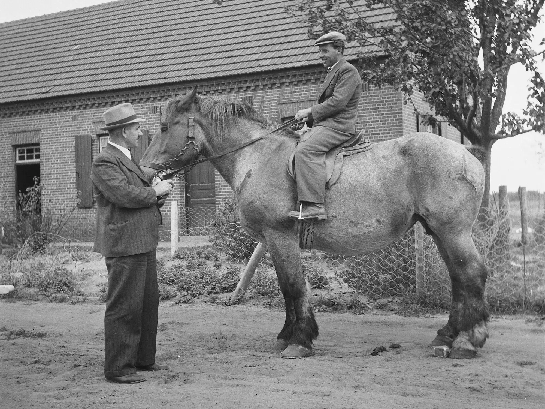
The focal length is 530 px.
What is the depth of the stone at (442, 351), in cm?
482.0
